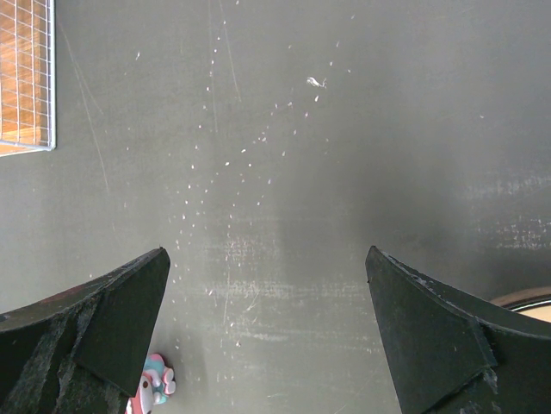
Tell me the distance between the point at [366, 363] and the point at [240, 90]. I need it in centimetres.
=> 19.6 centimetres
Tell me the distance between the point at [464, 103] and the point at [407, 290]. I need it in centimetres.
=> 12.5 centimetres
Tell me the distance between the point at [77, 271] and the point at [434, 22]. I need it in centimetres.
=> 34.3 centimetres
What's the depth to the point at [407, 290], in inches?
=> 4.2 inches
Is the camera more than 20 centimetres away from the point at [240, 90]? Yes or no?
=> yes
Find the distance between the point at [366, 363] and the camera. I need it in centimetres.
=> 20.2 centimetres
